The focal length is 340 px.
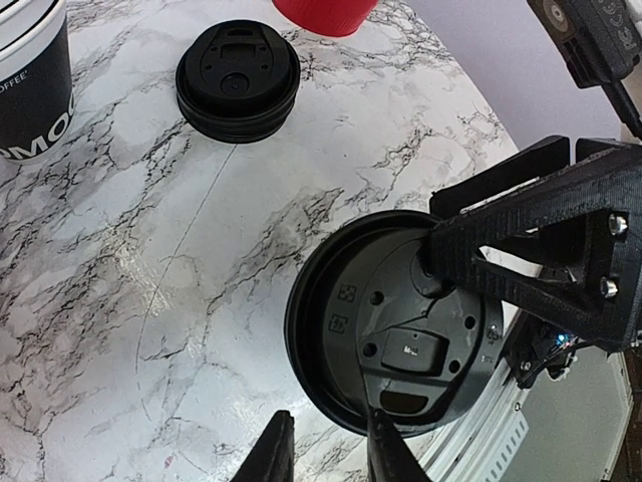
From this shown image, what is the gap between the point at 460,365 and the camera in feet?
0.38

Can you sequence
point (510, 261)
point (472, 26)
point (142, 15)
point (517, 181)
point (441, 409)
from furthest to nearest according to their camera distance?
point (472, 26) → point (510, 261) → point (142, 15) → point (517, 181) → point (441, 409)

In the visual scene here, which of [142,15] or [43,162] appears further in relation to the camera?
[142,15]

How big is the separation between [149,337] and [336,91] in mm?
246

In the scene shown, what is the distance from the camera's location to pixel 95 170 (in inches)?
7.10

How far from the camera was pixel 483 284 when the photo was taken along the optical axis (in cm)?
10.4

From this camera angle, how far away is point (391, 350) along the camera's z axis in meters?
0.11

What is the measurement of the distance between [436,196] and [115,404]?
0.21m

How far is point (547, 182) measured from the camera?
3.56 inches

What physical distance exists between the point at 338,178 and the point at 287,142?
48mm

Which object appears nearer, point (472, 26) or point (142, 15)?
point (142, 15)

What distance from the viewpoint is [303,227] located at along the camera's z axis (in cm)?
23.7

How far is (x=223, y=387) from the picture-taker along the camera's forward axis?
18.9 centimetres

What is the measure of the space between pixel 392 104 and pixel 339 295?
265 mm

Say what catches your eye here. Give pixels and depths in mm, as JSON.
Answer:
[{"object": "black lid", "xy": [401, 340], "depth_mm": 110}]

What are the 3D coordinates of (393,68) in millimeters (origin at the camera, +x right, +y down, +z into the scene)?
(72, -192, 326)

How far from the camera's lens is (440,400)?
0.12m

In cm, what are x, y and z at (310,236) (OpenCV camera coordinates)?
(-1.2, -0.8, 23.7)
